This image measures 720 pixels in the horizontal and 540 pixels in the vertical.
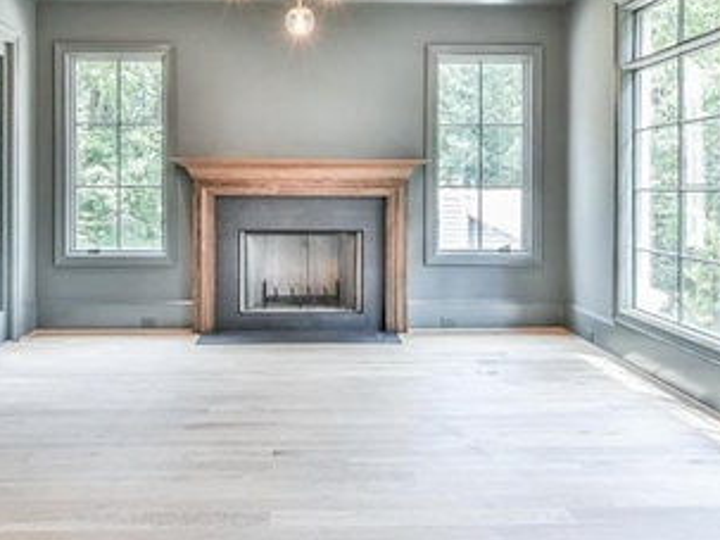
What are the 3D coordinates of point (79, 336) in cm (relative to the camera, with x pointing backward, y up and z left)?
(-584, -55, 242)

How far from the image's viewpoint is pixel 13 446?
3.42 m

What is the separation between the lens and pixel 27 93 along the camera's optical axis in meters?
5.55

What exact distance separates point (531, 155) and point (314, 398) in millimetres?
3200

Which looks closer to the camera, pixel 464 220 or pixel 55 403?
pixel 55 403

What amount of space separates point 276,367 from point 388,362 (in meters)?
0.83

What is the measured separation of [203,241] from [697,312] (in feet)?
12.4

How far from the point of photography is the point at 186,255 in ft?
19.8

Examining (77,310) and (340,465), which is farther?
(77,310)

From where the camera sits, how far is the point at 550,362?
5214mm

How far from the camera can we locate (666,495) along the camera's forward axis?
3.05 metres

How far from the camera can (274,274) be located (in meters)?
6.30

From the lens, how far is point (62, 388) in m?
4.38

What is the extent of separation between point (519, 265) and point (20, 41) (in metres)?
4.73

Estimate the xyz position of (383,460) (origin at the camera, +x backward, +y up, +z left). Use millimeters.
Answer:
(-3355, -877, -101)

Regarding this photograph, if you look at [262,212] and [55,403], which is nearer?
[55,403]

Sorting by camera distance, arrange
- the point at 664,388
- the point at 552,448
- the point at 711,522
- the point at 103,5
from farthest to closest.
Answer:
the point at 103,5 > the point at 664,388 > the point at 552,448 > the point at 711,522

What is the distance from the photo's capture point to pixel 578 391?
14.8ft

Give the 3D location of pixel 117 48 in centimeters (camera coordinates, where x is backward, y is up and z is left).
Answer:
(-576, 196, 215)

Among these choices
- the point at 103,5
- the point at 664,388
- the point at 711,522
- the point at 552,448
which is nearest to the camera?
the point at 711,522

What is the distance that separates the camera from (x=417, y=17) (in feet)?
19.5

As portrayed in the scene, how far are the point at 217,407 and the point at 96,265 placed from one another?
2.55 meters

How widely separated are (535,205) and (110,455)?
4287 millimetres
